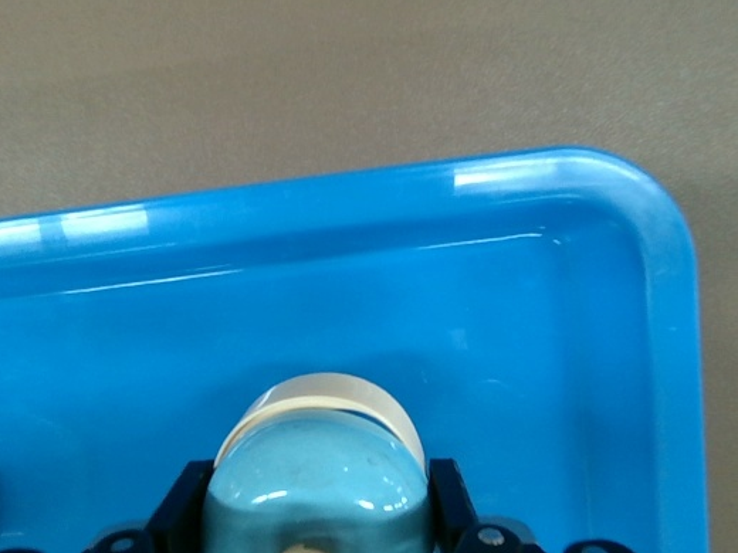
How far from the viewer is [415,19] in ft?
0.562

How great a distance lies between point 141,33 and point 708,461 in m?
0.236

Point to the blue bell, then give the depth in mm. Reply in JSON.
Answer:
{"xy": [318, 494], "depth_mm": 119}

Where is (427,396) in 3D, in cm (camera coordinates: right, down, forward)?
(2.0, 4.0, 18.3)

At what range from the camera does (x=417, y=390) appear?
0.600 ft

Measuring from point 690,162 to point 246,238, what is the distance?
141 millimetres

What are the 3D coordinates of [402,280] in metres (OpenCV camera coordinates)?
(0.011, 0.001, 0.178)

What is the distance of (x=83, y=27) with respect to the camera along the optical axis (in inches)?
6.71

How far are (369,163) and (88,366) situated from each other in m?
0.116

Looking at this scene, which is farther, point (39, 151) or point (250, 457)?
point (39, 151)

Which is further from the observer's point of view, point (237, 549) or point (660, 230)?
point (660, 230)

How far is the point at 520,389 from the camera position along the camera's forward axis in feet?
0.598

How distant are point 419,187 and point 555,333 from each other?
0.239ft

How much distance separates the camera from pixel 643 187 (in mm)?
145

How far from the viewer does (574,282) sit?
17.5 centimetres

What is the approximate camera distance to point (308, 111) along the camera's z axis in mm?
174

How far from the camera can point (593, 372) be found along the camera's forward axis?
6.91 inches
